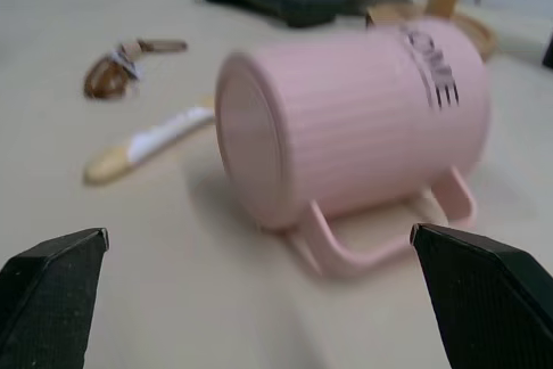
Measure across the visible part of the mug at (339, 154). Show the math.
Real span ≈ 11.8 cm
Endpoints: (227, 174), (487, 129)
Span in pixels = √((487 - 227)² + (174 - 129)²) = 264 px
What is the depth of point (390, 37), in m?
0.188
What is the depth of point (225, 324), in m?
0.162
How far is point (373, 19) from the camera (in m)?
0.456
